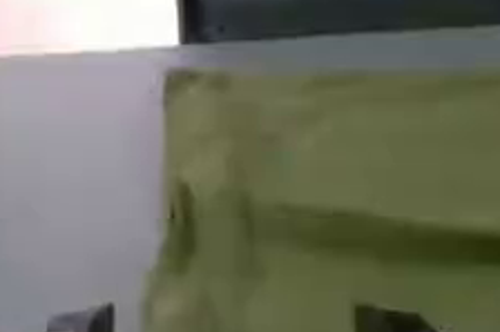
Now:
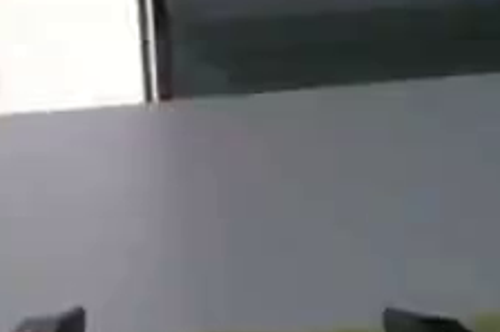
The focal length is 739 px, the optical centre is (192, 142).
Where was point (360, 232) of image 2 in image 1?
[331, 139]
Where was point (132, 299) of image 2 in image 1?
[125, 179]
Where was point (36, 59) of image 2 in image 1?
[81, 49]
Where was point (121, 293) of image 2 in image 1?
[116, 175]
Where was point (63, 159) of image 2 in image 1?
[81, 87]
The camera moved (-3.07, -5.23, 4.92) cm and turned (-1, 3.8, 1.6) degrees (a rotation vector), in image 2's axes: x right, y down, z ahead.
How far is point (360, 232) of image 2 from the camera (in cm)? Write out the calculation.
Match in image 1: (331, 139)
Lens distortion: small
Without the rotation = (331, 139) rotated by (1, -3.8, -1.6) degrees = (281, 123)
Parallax in y = 123 - 232 = -109 px
Pixels from centre = 123 - 142 = -19 px
Depth = (focal length · move down - pixels from centre · move ahead) / parallax = (739 · (-5.23) - (-19) · 4.92) / (-109) = (-3864.97 - (-93.48)) / (-109) = -3771.49 / (-109) = 34.6 cm
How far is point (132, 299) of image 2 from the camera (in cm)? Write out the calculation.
Match in image 1: (125, 179)
Lens distortion: small
Without the rotation = (125, 179) rotated by (1, -3.8, -1.6) degrees = (76, 169)
Parallax in y = 169 - 299 = -130 px
Pixels from centre = 169 - 142 = 27 px
Depth = (focal length · move down - pixels from centre · move ahead) / parallax = (739 · (-5.23) - 27 · 4.92) / (-130) = (-3864.97 - 132.84) / (-130) = -3997.81 / (-130) = 30.8 cm
